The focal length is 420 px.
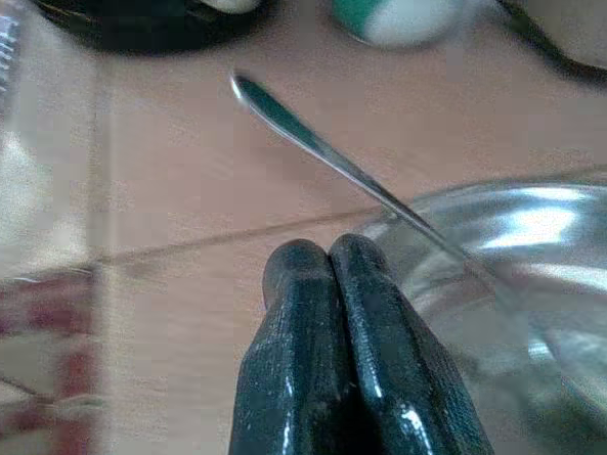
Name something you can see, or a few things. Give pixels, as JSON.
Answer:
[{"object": "spoon", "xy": [330, 157]}]

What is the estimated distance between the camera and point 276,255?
3.83 inches

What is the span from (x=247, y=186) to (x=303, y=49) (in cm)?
10.2

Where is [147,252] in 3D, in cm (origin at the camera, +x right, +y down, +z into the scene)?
(-6.0, 0.9, 15.7)

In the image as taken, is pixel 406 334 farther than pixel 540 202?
No

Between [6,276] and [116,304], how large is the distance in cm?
4.5

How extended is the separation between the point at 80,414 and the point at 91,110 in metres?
0.150

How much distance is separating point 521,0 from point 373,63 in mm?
87

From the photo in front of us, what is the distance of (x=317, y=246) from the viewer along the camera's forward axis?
0.099 m

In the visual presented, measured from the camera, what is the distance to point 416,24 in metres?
0.209

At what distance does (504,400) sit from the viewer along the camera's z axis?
0.131 m

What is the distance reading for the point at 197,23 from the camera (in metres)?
0.208

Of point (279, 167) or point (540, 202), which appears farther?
point (279, 167)

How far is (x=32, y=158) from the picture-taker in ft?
0.613

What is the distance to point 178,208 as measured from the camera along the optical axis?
0.170 m

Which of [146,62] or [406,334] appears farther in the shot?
[146,62]

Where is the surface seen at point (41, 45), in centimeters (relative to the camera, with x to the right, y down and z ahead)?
(-15.3, -10.6, 23.7)

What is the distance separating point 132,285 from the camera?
0.484ft
